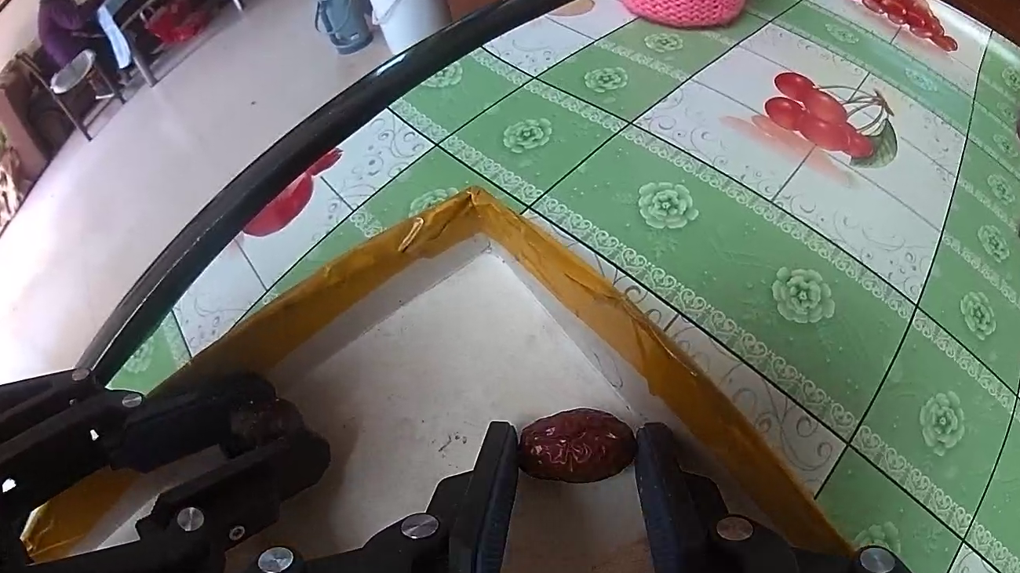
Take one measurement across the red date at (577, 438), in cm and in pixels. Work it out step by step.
True span ≈ 1.9 cm
Opposite edges: (577, 407), (577, 484)
Span in the image = 484 - 407 = 77 px
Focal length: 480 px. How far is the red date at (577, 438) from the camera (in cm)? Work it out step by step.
Depth = focal length * true span / span in the image = 480 * 1.9 / 77 = 11.8 cm
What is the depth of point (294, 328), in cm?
12.8
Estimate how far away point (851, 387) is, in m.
0.13
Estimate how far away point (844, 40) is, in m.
0.23
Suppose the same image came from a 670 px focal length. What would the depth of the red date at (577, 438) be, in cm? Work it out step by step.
Depth = focal length * true span / span in the image = 670 * 1.9 / 77 = 16.5 cm
